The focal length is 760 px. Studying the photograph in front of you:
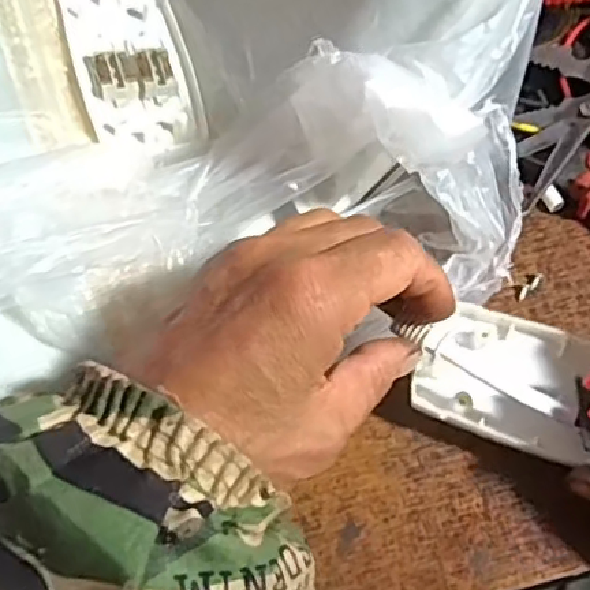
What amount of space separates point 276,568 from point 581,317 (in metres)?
0.191

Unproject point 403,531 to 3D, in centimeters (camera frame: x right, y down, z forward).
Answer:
(4.5, 9.6, 30.3)

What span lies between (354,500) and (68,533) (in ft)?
0.435

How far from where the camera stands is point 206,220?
1.106 ft

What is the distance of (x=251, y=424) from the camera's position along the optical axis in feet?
0.783

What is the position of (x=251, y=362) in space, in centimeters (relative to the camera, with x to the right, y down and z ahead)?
(-1.3, 2.1, 23.6)

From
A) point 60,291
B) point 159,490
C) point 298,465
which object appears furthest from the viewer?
point 60,291

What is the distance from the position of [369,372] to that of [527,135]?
0.165m

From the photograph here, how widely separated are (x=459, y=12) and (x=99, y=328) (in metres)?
0.189

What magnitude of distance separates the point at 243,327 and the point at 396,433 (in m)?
0.116

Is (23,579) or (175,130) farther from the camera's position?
(175,130)

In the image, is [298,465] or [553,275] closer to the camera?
[298,465]

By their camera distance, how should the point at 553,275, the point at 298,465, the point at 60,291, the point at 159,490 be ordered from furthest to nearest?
the point at 553,275, the point at 60,291, the point at 298,465, the point at 159,490

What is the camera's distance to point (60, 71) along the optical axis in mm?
367

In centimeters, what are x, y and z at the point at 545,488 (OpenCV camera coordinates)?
(10.3, 7.9, 30.1)

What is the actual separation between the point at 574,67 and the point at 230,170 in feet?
0.621

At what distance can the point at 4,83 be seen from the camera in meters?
0.345

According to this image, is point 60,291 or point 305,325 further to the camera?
point 60,291

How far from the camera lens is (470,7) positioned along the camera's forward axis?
0.301 m

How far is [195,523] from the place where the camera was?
222 mm

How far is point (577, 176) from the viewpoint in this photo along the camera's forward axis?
36.1 centimetres

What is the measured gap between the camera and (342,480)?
31.6 cm

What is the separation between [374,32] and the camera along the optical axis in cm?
31.6
